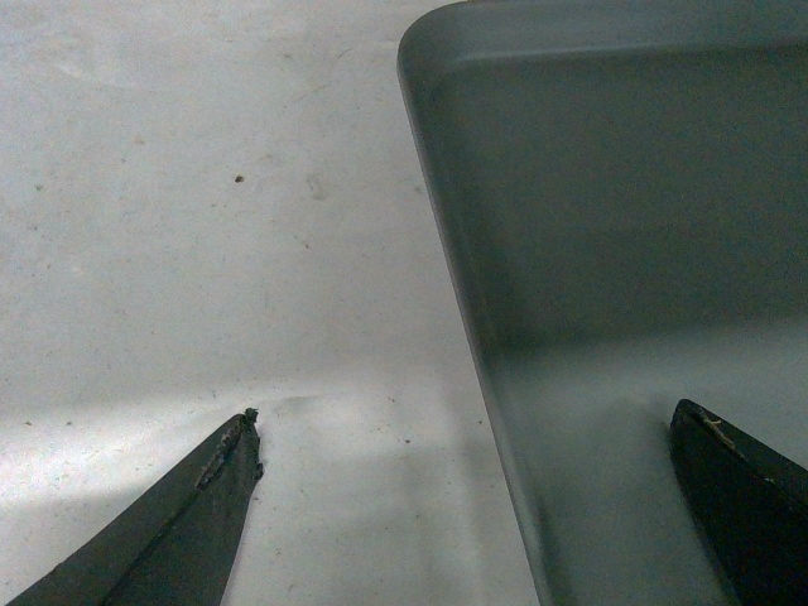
* **shift to point the gripper at the silver tray at pixel (630, 253) (m; count right and down as positive):** 0.05, -0.02
* **the silver tray at pixel (630, 253) ahead of fingertips along the gripper's axis (m):** 0.05
